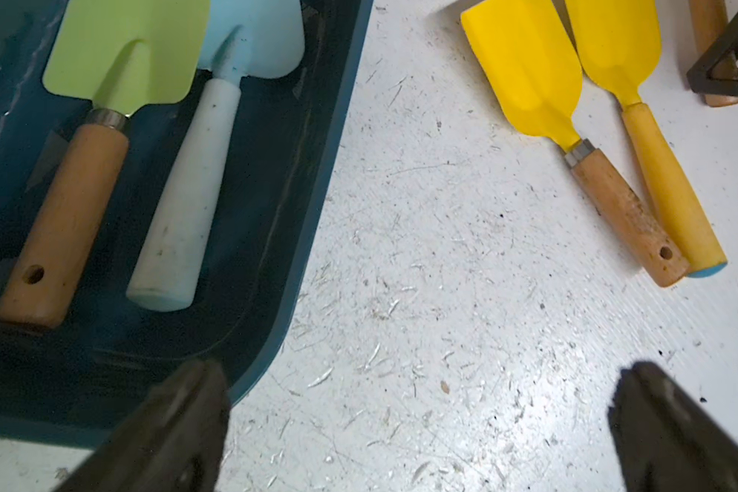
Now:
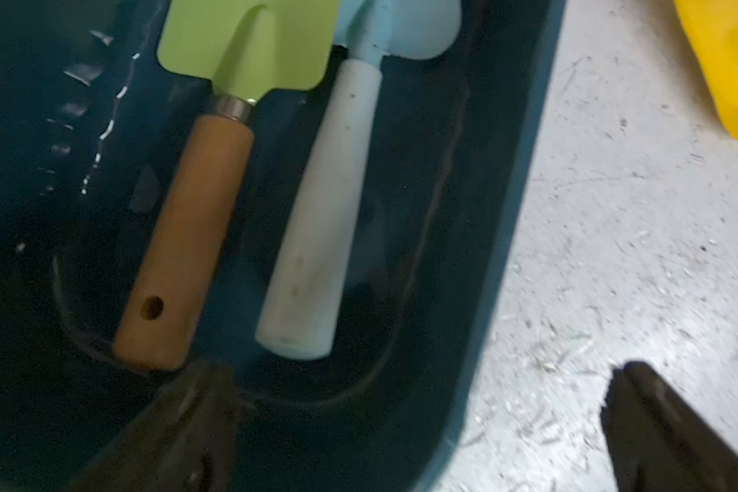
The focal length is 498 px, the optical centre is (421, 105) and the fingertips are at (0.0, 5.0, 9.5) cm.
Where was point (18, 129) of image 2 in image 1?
out of view
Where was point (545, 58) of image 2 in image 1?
[350, 69]
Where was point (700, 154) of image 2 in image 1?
[497, 145]
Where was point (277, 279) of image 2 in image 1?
[147, 247]
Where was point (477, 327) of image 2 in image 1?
[295, 266]
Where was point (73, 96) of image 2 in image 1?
out of view
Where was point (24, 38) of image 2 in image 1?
out of view
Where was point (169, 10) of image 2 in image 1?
[55, 44]
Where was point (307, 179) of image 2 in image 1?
[175, 170]
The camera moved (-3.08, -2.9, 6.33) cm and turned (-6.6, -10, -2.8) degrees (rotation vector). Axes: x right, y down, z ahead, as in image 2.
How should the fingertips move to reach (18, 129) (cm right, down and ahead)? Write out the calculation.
In image 1: out of view, so can't triangulate
Estimated depth ≈ 16.0 cm
Right of the camera = (x - centre x) · depth / focal length = (18 - 421) · 16.0 / 498 = -12.9 cm
Down from the camera = (y - centre y) · depth / focal length = (129 - 105) · 16.0 / 498 = 0.8 cm
Offset = (right, down, depth) - fingertips = (-12.9, 0.8, 16.0) - (0.0, 5.0, 9.5) = (-12.9, -4.2, 6.5) cm
Between the fingers? no
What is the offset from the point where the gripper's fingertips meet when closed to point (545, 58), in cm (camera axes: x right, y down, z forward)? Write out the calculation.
In image 1: (350, 69)
Lens distortion: small
With the camera's turn undone = (350, 69) rotated by (6.6, 10, 2.8) degrees = (440, 10)
Shift in x = 440 - 545 = -105 px
Pixels from centre = 440 - 421 = 19 px
Depth = (focal length · move right - pixels from centre · move ahead) / shift = (498 · (-3.08) - 19 · 6.33) / (-105) = (-1533.84 - 120.27) / (-105) = -1654.11 / (-105) = 15.8 cm
Right of the camera = (x - centre x) · depth / focal length = (545 - 421) · 15.8 / 498 = 3.9 cm
Down from the camera = (y - centre y) · depth / focal length = (58 - 105) · 15.8 / 498 = -1.5 cm
Offset = (right, down, depth) - fingertips = (3.9, -1.5, 15.8) - (0.0, 5.0, 9.5) = (3.9, -6.5, 6.3) cm
Between the fingers? no
